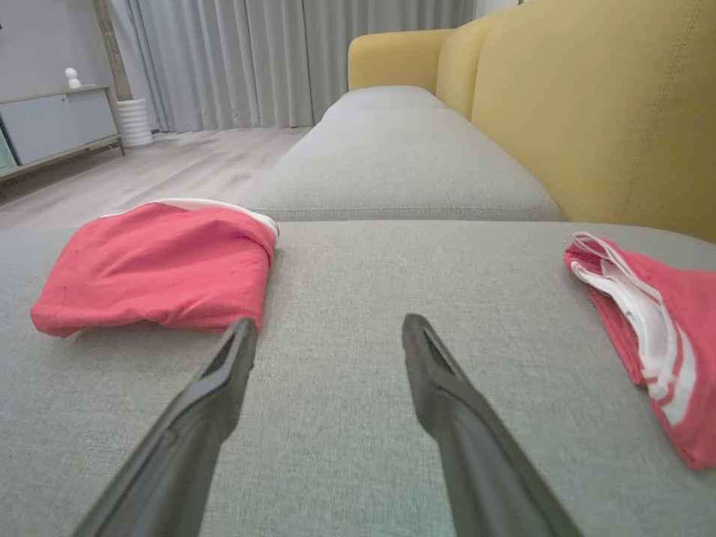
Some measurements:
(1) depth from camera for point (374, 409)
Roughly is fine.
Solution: around 19 centimetres
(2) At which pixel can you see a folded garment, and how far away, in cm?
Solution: (161, 269), 26 centimetres
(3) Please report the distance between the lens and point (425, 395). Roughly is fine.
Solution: around 9 centimetres
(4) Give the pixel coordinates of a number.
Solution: I can't tell, because I don't see any number.
